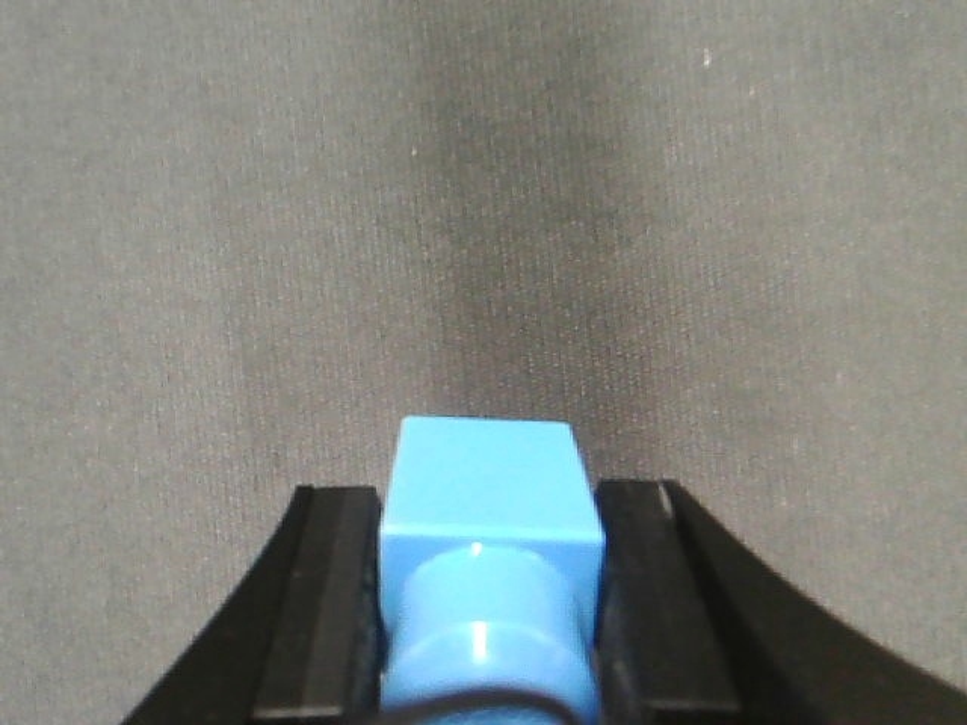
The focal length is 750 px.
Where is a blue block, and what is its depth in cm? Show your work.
Pixel: (491, 536)
Edge pixels: (380, 564), (599, 572)
Apparent size = √((599 − 380)² + (572 − 564)²) = 219 px
Actual size ≈ 2.6 cm
Distance = focal length × actual size / apparent size = 750 × 2.6 / 219 = 8.9 cm
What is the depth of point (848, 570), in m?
0.221
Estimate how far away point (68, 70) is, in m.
0.248
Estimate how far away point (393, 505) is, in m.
0.094
